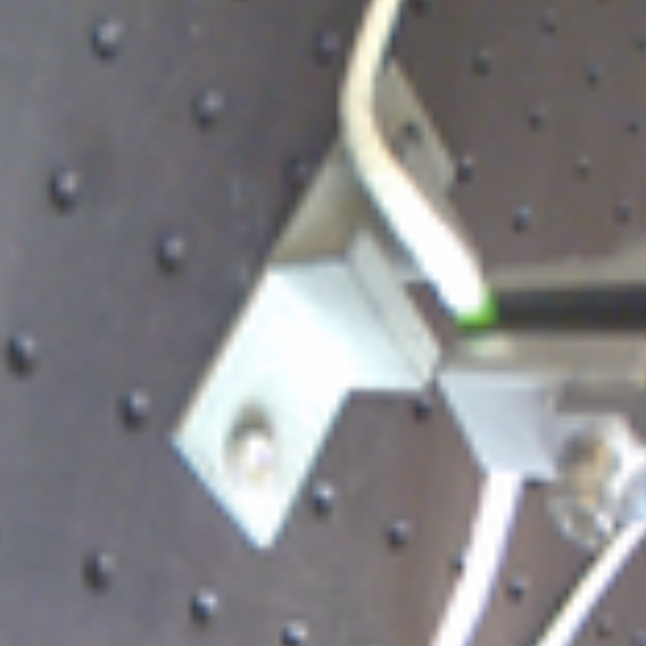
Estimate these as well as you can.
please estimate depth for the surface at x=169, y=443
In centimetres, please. I'd say 16.7 centimetres.
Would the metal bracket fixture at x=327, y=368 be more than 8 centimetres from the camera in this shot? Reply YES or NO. YES
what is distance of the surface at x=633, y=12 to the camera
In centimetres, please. 27.8 centimetres.
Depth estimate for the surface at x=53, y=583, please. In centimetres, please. Around 15.1 centimetres.
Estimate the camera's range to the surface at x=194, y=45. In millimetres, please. Around 173 millimetres.
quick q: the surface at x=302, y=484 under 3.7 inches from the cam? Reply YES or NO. NO
